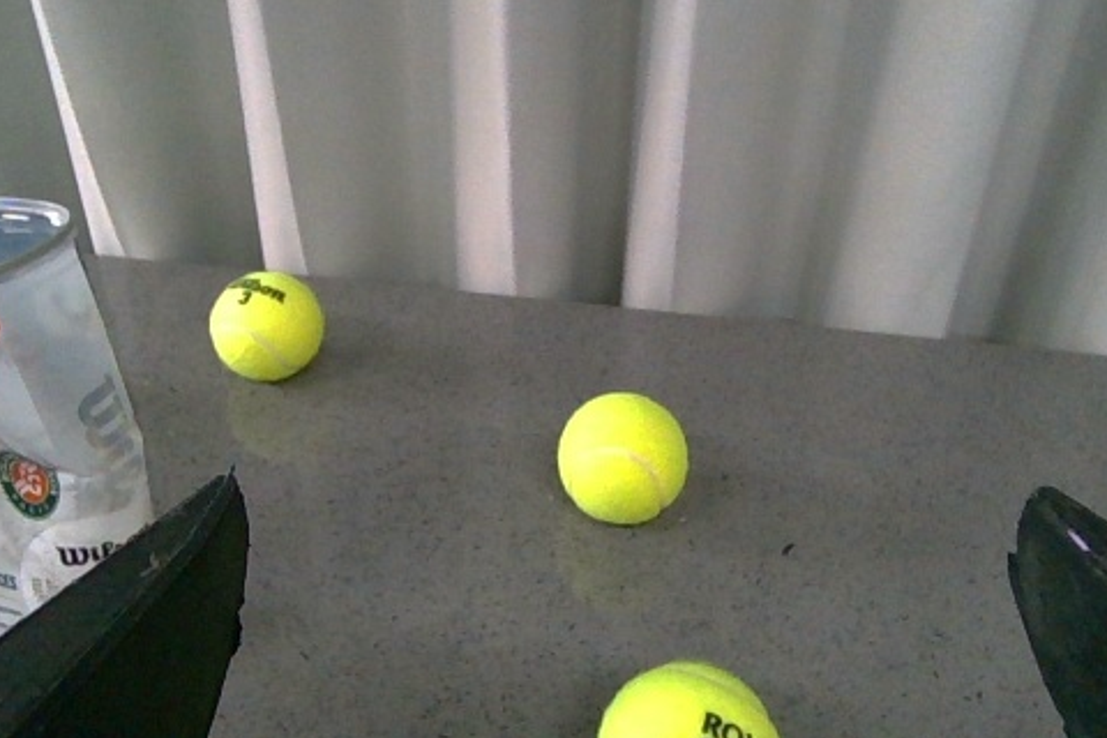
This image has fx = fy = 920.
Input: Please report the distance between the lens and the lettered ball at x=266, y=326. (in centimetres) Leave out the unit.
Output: 55.3
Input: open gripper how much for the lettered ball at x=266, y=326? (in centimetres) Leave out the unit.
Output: 6.8
